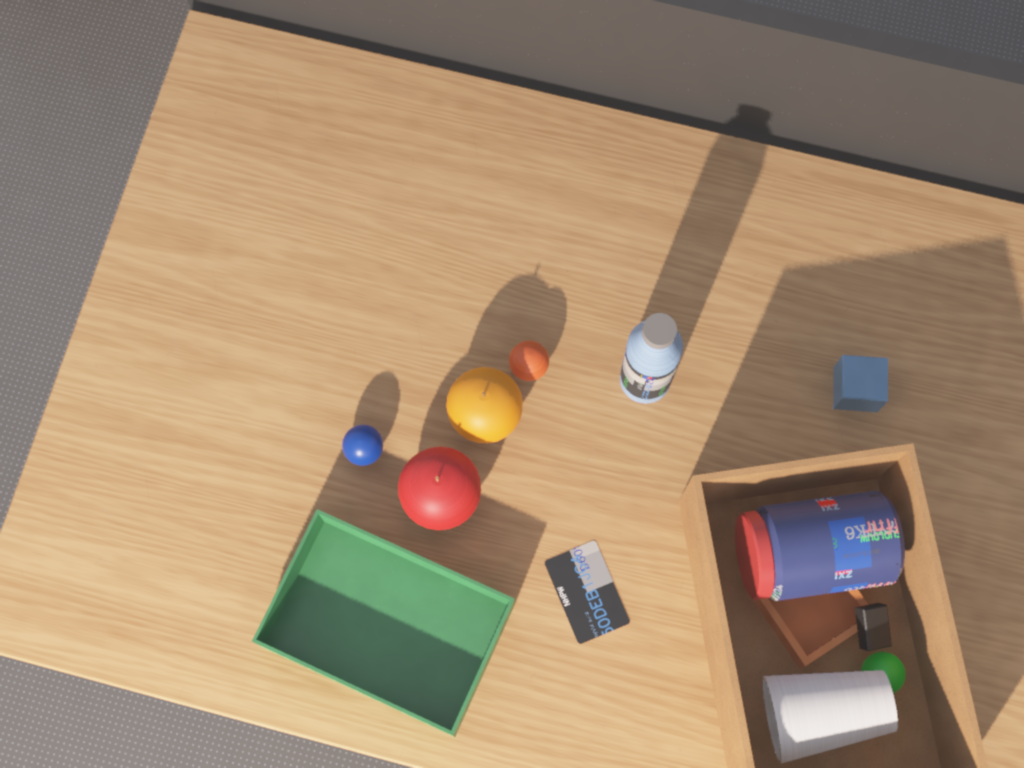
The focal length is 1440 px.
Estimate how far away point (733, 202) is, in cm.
148.1
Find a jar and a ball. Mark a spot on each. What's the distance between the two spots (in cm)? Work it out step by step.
Jar: pixel (819, 546), depth ~ 126.4 cm
Ball: pixel (362, 444), depth ~ 137.3 cm
Difference across the image ~ 42.1 cm
Depth difference = 137.3 - 126.4 = 10.9 cm
Total distance = sqrt(difference across the image**2 + depth difference**2) = sqrt(42.1**2 + 10.9**2) = 43.5 cm
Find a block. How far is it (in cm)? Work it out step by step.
Position in the image: (860, 383)
Opposite edges: (860, 356), (860, 410)
Apparent size = 410 - 356 = 54 px
Physical size ~ 5.3 cm
Depth = focal length * physical size / apparent size = 1440 * 5.3 / 54 = 141.3 cm
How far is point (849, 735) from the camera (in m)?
1.259
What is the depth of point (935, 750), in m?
1.327
